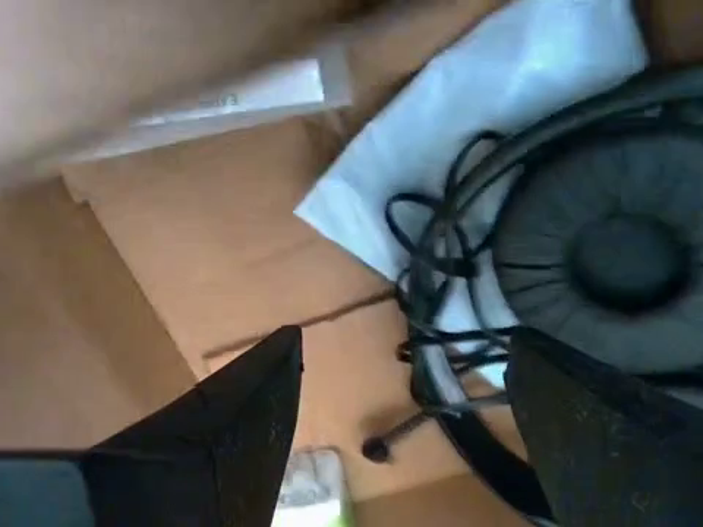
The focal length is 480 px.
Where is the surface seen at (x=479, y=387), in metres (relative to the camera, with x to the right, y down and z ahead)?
(0.059, 0.057, 0.216)

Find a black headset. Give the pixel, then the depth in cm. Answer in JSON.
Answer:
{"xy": [642, 264], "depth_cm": 18.6}

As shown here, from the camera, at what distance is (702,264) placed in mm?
181

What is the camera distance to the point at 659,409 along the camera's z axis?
6.6 centimetres

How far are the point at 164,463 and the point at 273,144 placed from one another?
0.494 feet

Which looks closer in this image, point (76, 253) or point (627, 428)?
point (627, 428)

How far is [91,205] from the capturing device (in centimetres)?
19.4

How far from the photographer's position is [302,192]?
18.8 centimetres

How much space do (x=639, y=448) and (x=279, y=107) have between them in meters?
0.16

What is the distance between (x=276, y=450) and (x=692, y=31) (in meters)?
0.19

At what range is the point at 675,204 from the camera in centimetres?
17.3

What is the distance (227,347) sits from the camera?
216 mm

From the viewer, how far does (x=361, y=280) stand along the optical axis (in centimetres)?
20.0

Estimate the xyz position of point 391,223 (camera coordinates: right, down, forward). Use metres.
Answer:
(0.016, -0.016, 0.188)

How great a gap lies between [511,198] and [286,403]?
0.424 feet

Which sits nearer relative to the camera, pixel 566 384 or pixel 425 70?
pixel 566 384

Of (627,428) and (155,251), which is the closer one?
(627,428)

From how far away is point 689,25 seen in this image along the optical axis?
0.537ft
